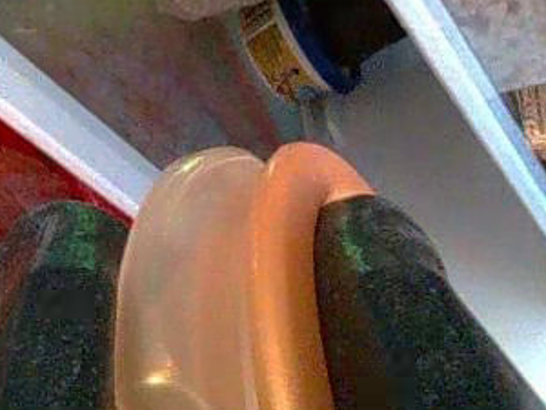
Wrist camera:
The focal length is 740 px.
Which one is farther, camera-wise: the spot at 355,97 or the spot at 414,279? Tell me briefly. Looks like the spot at 355,97.
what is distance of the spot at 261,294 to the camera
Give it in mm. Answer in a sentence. The depth is 77 millimetres.
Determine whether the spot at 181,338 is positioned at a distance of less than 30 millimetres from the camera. No.
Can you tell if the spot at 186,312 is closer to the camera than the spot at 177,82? Yes.
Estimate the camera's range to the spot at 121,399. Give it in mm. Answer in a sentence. The spot at 121,399 sits about 75 millimetres away.
